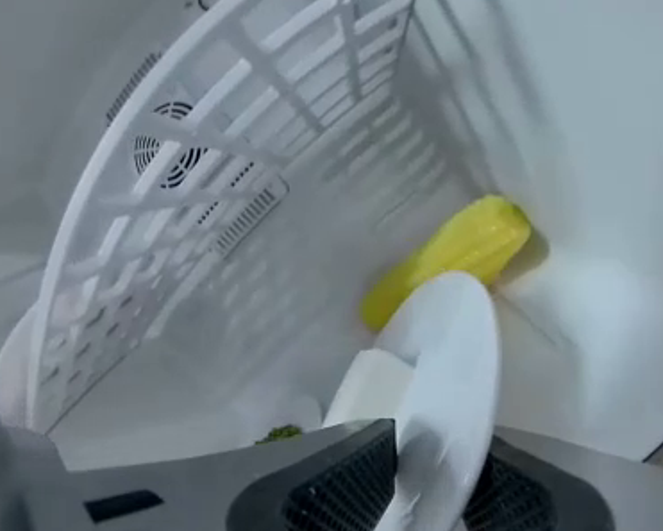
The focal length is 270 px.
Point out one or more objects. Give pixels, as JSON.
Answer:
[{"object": "wire shelf", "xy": [258, 109]}, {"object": "white plate", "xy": [444, 376]}]

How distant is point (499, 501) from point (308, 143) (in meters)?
0.242

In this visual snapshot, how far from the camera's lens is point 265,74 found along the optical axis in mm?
95

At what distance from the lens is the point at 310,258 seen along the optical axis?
0.247 m

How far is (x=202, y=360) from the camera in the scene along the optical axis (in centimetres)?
29.0

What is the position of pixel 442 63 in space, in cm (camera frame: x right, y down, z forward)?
(4.7, -10.2, 11.1)

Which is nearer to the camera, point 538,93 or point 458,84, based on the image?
point 538,93

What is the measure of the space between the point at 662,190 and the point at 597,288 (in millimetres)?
65

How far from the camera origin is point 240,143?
132mm

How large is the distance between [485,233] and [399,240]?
0.095 m

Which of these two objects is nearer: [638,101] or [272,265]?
[638,101]

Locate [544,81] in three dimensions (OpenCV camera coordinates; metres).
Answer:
(0.065, -0.066, 0.063)

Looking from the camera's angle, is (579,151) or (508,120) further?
(508,120)

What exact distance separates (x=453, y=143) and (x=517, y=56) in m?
0.103

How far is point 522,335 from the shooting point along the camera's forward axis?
109 millimetres

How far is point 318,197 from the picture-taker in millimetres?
233

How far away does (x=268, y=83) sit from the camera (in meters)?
0.103

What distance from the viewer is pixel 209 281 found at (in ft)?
0.880
